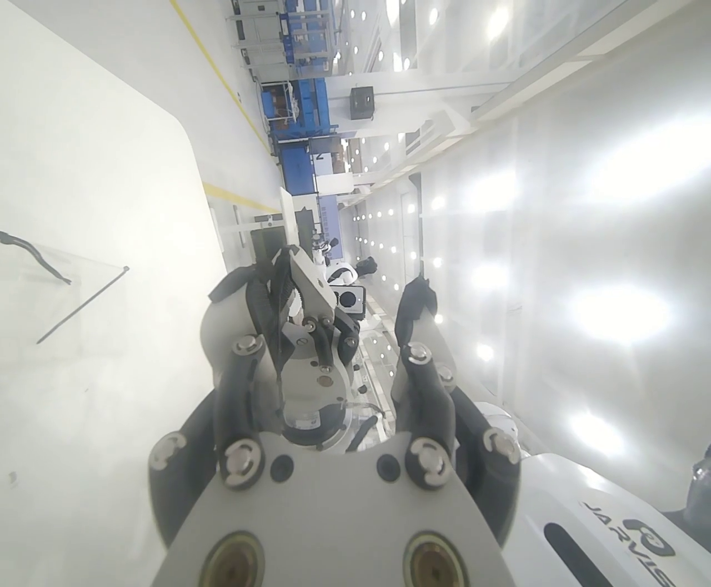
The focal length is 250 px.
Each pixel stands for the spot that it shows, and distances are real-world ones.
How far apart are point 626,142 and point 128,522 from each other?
22.393 feet

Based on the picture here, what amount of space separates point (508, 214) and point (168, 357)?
7.25 metres

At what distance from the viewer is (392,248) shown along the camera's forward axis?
8.18 metres

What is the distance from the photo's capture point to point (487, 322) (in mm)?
6754

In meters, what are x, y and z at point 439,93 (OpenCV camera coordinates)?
(2.471, -5.042, 6.295)

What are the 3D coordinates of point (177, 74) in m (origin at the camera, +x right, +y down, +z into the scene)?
(-1.302, -1.719, 1.958)

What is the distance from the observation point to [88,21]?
1.17 meters

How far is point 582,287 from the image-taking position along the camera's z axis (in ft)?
15.82

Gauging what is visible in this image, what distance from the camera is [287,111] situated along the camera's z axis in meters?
5.72

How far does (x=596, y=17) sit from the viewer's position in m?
4.27

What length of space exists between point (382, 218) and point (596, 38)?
17.077 feet

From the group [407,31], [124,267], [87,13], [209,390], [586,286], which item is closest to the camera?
[124,267]

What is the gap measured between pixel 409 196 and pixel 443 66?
122.17 inches

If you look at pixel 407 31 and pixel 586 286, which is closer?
pixel 586 286

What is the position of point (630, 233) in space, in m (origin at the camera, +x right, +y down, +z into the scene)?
(4.833, -0.979, 4.149)

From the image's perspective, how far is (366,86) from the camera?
19.363ft

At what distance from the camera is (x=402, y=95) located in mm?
6257

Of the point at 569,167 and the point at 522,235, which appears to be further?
the point at 522,235

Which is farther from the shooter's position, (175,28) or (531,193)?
(531,193)

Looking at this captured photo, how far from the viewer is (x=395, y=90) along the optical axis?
616.0cm

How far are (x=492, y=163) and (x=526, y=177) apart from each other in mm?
960

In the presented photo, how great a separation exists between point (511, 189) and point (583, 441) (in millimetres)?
5613

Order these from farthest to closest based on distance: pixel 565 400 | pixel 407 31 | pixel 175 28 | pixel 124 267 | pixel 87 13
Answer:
1. pixel 407 31
2. pixel 565 400
3. pixel 175 28
4. pixel 87 13
5. pixel 124 267
